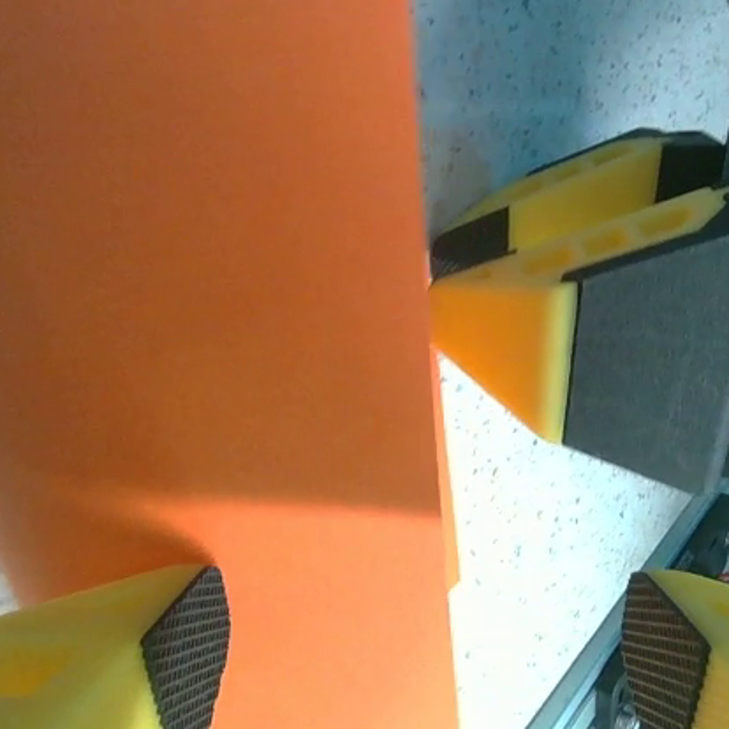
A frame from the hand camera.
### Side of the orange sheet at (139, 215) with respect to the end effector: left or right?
Left.

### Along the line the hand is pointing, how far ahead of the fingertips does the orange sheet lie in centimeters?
Approximately 0.8 cm.

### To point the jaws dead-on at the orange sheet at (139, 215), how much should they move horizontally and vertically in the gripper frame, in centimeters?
Left 3.3 cm / up 5.1 cm.

